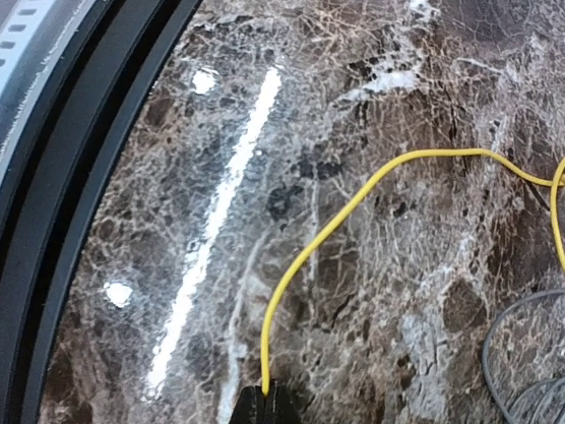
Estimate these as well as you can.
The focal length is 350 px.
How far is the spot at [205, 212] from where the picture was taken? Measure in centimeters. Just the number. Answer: 11.0
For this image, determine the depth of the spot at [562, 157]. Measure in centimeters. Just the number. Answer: 10.2
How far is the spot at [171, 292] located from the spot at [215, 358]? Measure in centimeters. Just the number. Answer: 2.6
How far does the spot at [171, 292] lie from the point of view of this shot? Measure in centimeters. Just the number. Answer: 10.7
